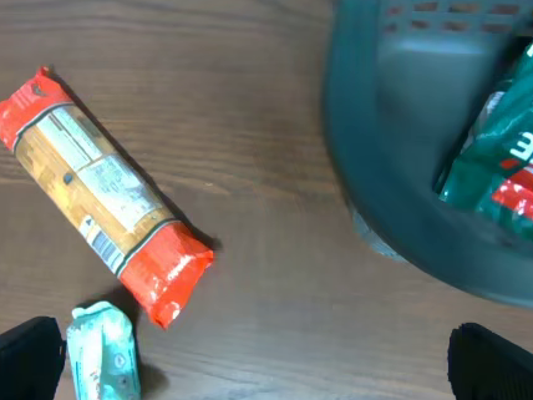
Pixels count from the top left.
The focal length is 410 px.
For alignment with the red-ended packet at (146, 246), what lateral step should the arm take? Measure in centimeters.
Best guess: 10.0 cm left.
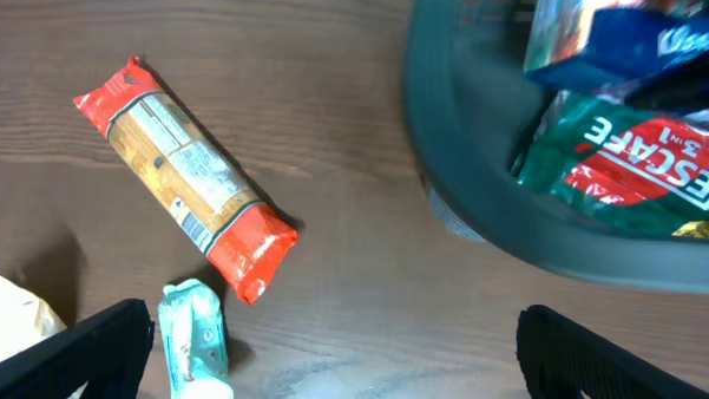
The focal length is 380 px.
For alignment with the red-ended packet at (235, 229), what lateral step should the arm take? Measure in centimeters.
Best guess: 9.5 cm left.
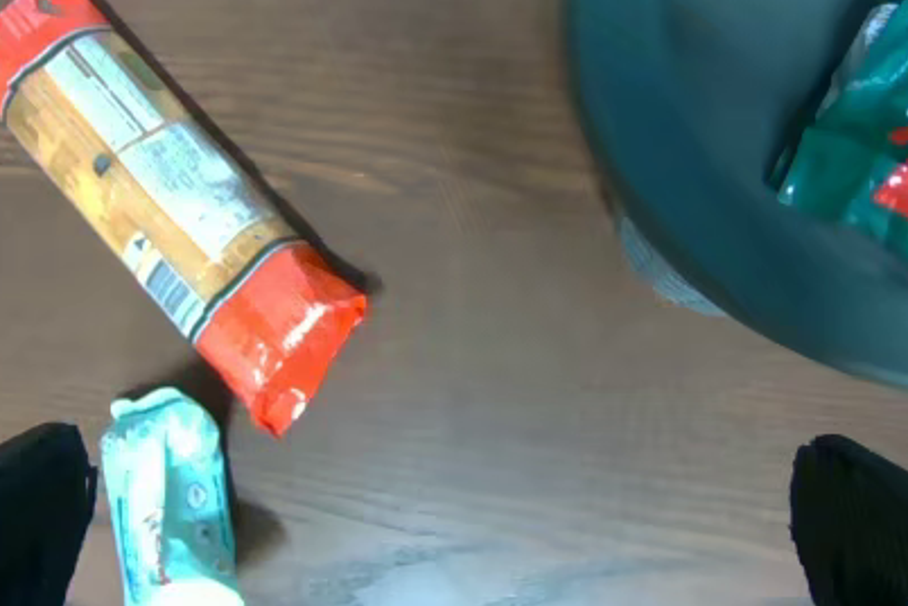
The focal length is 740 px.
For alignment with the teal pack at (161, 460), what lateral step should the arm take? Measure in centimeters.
Best guess: 13.4 cm left.
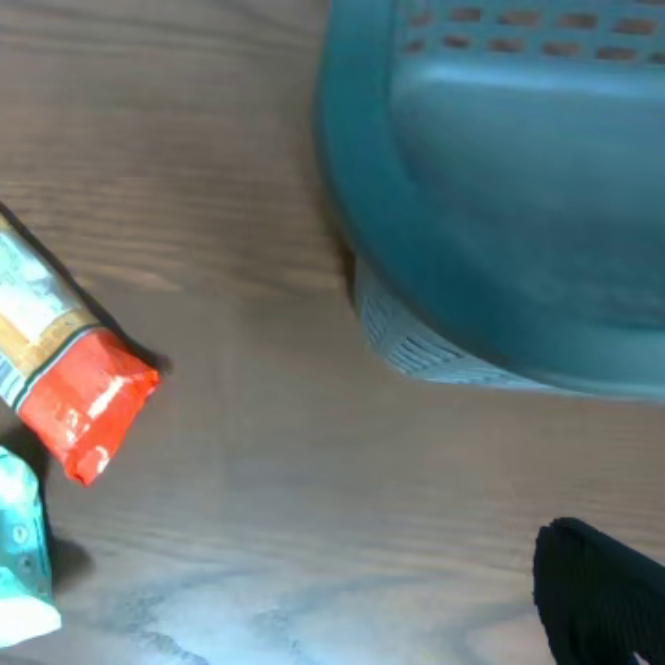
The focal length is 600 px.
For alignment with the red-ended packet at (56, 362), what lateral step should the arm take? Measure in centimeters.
Best guess: 11.9 cm left.
